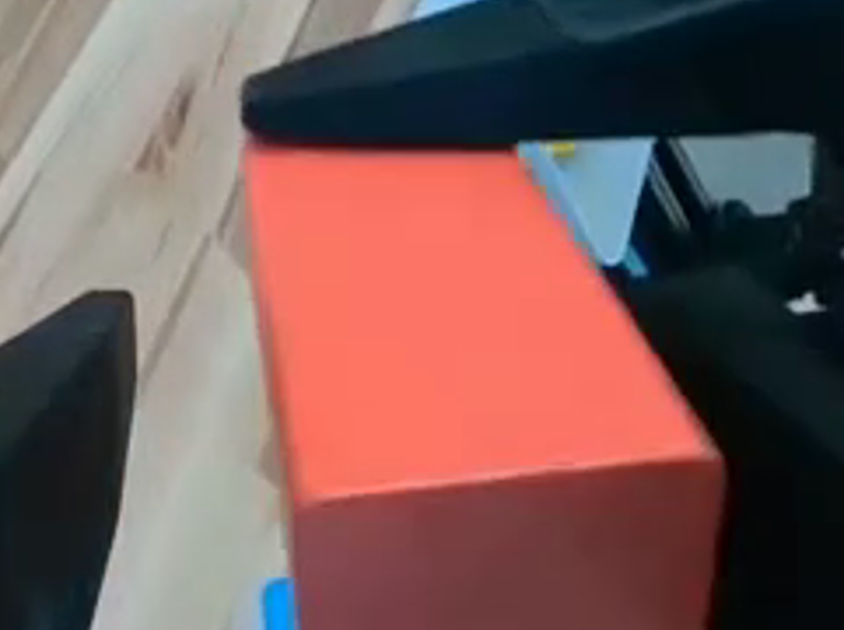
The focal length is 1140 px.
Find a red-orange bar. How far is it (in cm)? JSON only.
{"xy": [492, 442], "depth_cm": 8.0}
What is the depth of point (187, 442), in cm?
43.0
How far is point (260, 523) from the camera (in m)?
0.456
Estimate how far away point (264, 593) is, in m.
0.451
